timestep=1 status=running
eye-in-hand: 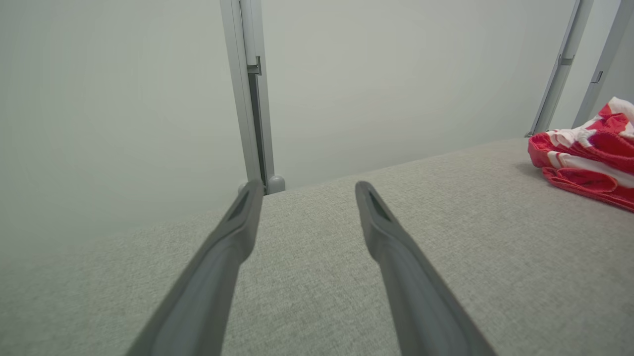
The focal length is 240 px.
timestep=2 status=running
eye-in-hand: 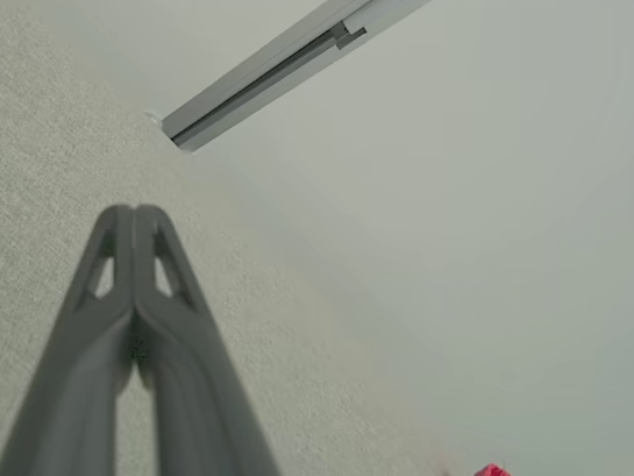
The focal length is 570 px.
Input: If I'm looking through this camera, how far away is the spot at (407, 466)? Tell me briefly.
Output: The range from the camera to the spot at (407, 466) is 50.3 cm.
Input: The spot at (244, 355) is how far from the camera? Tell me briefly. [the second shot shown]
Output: The camera sees the spot at (244, 355) at a depth of 34.7 cm.
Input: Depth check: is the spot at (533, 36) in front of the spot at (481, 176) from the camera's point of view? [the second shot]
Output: Yep
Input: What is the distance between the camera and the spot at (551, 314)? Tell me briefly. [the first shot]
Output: In camera coordinates, the spot at (551, 314) has a depth of 13.9 cm.
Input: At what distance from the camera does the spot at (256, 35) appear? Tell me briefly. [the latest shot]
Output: The camera is separated from the spot at (256, 35) by 66.8 cm.
